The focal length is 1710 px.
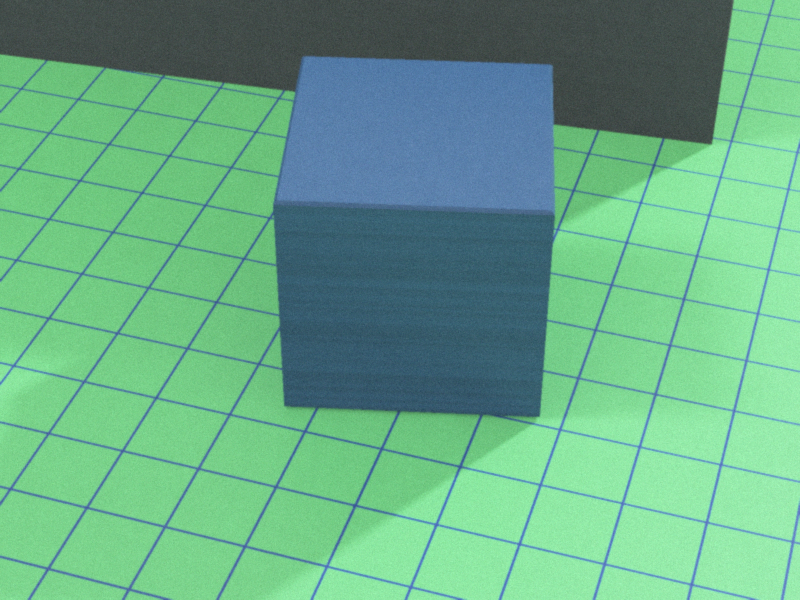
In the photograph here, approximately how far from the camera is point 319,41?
51.9 centimetres

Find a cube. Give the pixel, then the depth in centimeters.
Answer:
(416, 236), 38.5 centimeters

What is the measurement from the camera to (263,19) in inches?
20.42

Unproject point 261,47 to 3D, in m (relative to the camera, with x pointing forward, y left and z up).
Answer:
(0.525, 0.043, 0.078)

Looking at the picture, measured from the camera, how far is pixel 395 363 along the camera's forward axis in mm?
410

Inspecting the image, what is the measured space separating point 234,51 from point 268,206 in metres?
0.067

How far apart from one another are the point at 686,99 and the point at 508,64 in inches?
3.76

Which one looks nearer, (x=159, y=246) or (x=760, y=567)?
(x=760, y=567)

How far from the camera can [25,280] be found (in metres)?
0.460

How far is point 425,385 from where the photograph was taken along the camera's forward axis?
41.4 cm

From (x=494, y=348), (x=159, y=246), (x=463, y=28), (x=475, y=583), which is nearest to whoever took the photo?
(x=475, y=583)

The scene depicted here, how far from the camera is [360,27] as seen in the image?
20.18 inches

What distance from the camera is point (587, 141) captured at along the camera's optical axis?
1.680 ft

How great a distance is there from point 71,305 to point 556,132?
15.7 cm

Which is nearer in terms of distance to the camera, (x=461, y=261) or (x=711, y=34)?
(x=461, y=261)

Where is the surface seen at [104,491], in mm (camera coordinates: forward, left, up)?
(399, 69, -45)

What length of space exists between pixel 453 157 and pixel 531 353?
0.050m

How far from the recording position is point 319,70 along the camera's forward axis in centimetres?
42.4
